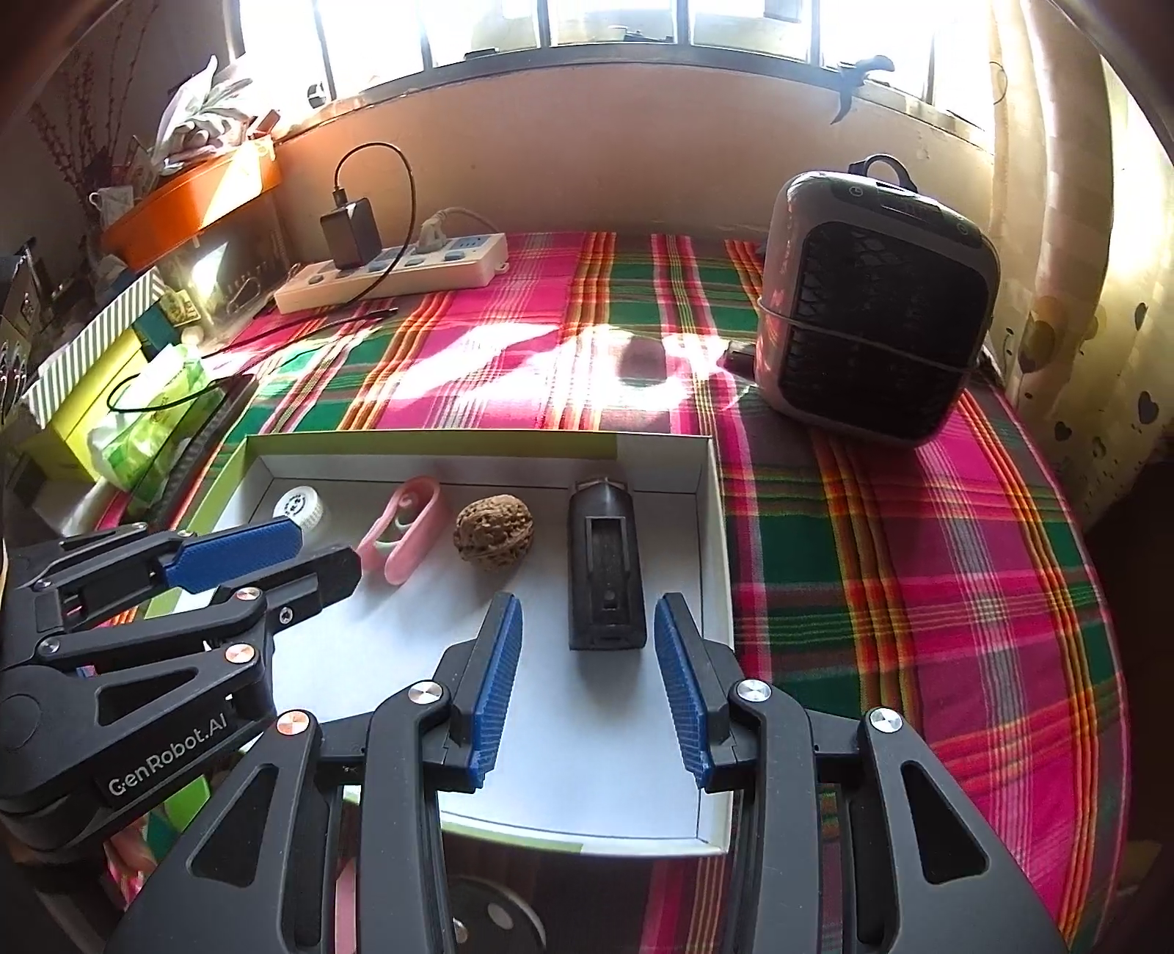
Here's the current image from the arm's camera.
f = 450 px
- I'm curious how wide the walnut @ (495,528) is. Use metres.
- 0.031m
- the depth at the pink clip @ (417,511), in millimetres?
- 187mm
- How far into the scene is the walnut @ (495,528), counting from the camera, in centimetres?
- 16.3cm
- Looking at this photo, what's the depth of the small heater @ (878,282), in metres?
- 0.148m
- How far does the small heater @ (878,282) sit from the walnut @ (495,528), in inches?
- 7.4in
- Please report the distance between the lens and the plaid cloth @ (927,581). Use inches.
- 6.4in
